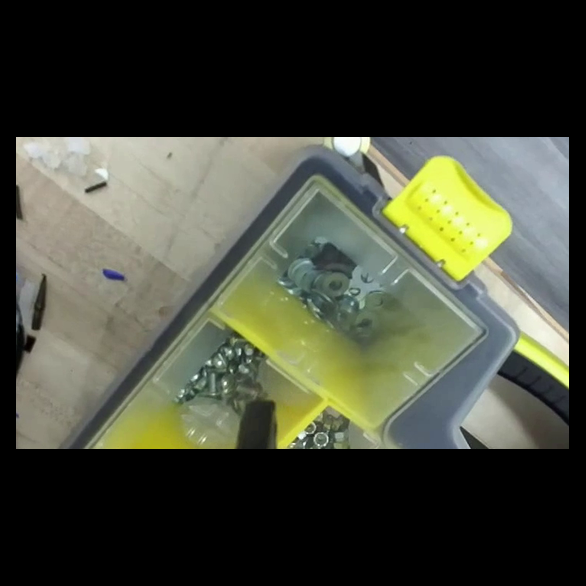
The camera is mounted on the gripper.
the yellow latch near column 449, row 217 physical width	1.8 in
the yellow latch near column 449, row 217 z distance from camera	9.4 in
